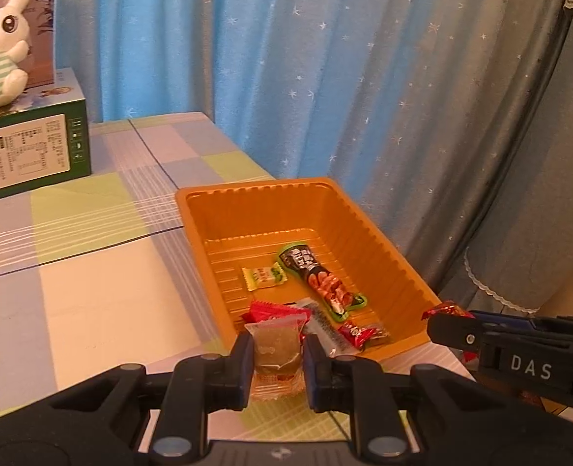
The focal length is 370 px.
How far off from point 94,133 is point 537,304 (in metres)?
1.427

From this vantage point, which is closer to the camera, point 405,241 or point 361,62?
point 361,62

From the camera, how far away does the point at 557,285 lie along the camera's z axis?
101.5 centimetres

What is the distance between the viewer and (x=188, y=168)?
1.904 ft

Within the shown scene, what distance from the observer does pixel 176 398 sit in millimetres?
75

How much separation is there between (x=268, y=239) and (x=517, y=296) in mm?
1028

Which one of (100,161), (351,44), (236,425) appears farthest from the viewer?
(351,44)

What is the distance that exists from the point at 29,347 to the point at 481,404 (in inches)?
14.50

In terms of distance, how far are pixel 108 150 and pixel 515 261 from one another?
45.94 inches

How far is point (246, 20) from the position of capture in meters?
0.744

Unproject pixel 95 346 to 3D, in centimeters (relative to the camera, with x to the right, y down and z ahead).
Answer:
(-18.1, 10.6, 30.3)

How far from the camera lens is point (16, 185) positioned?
442mm

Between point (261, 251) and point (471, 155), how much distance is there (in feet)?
3.389

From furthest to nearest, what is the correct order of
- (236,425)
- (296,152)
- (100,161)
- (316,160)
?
(316,160) > (296,152) > (100,161) > (236,425)

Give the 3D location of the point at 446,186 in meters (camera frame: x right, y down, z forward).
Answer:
(0.582, -0.173, 1.242)

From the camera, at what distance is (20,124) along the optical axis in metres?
0.402

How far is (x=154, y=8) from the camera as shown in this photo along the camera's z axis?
68.6 cm

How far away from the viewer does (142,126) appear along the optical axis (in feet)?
2.274

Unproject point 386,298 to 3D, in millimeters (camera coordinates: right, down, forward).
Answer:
(111, 71, 391)

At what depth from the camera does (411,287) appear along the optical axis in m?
0.364

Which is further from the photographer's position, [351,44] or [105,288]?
[351,44]

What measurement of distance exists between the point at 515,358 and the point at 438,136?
1024 millimetres

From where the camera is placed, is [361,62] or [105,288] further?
[361,62]
